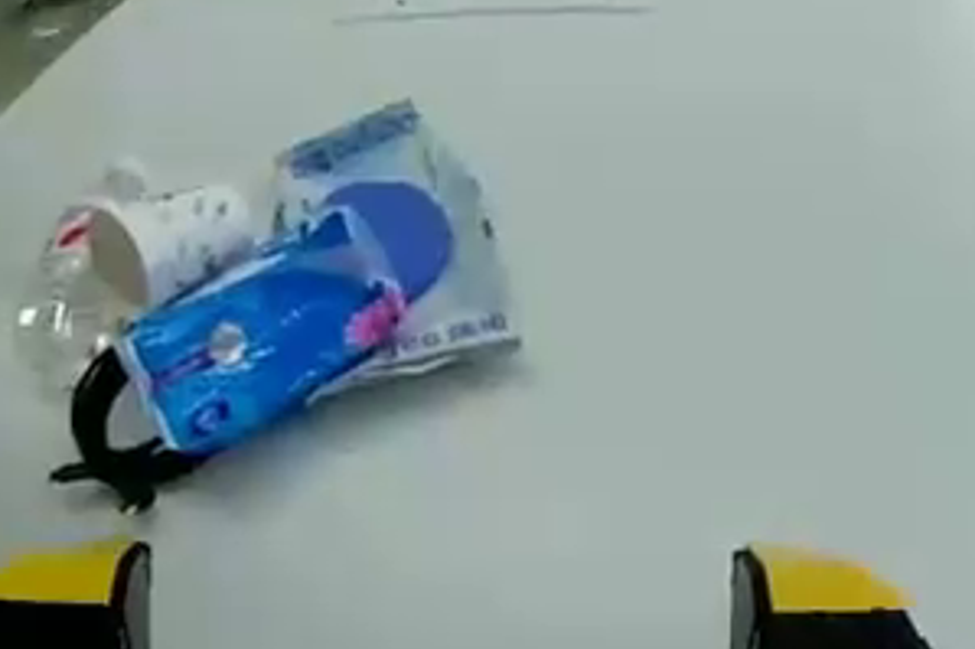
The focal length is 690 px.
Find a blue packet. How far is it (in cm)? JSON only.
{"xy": [239, 353], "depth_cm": 31.2}
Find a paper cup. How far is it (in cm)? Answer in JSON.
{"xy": [164, 242], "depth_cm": 34.8}
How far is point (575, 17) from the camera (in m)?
0.54
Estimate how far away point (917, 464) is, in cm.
23.0
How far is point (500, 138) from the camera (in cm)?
44.8
